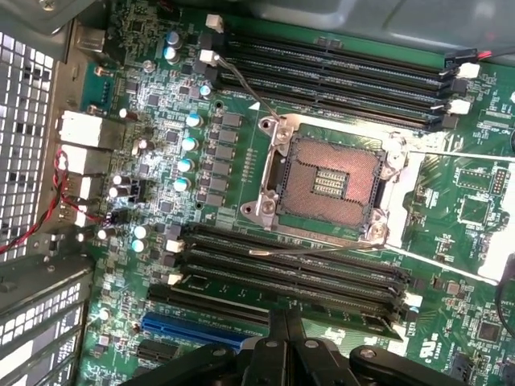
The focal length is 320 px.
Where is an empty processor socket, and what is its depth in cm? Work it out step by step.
Pixel: (331, 180)
Opposite edges: (283, 173), (375, 192)
Size in pixels = √((375 - 283)² + (192 - 173)²) = 94 px
Physical size ≈ 5.9 cm
Distance from the camera = focal length × physical size / size in pixels = 320 × 5.9 / 94 = 20.1 cm
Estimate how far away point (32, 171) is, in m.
0.172
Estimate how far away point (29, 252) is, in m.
0.183
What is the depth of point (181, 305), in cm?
20.4
